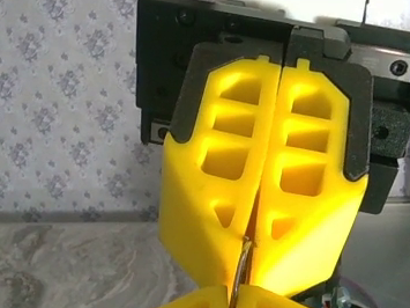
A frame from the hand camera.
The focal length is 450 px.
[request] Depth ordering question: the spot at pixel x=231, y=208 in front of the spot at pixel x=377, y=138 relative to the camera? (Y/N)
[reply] Y
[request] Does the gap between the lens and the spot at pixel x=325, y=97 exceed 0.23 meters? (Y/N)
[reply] N
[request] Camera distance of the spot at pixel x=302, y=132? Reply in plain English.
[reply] It's 0.117 meters away.
